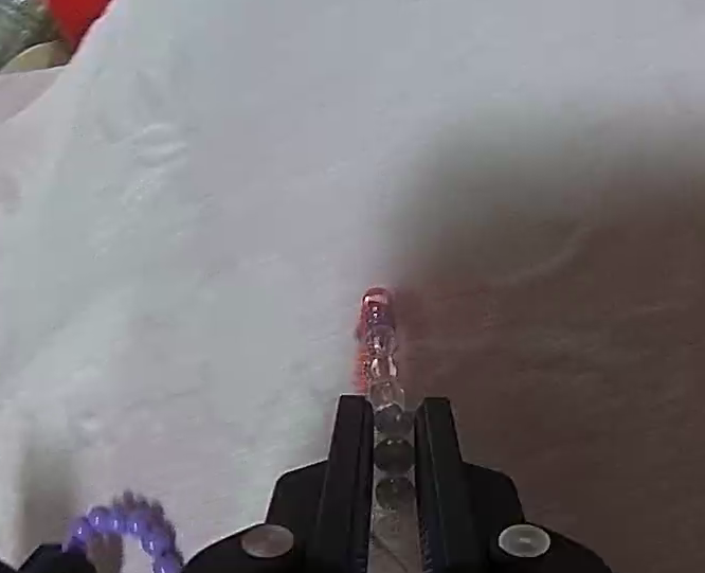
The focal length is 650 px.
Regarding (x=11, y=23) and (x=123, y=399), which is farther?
(x=11, y=23)

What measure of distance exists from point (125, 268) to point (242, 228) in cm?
9.2

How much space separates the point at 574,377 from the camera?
4.98 inches

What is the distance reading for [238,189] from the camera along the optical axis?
0.788ft

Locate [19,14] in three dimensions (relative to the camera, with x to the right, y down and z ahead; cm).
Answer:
(-54.9, -43.2, 89.4)

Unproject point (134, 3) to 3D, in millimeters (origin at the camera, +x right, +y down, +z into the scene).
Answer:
(-175, -220, 460)

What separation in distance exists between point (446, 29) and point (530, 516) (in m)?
0.142

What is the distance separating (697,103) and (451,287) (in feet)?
0.237

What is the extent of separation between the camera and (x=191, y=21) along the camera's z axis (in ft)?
1.141

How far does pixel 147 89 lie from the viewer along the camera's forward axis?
0.357 metres

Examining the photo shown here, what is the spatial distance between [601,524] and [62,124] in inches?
19.83

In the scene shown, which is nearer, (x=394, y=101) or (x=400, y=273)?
(x=400, y=273)

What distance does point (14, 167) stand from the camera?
56.4cm

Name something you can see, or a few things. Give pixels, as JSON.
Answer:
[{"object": "purple bracelet", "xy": [136, 532]}]

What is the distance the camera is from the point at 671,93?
0.422 ft

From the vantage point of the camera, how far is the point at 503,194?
15.4 cm

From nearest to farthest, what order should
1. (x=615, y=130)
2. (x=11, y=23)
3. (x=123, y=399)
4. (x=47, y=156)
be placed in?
(x=615, y=130), (x=123, y=399), (x=47, y=156), (x=11, y=23)

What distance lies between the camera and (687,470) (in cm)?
10.4
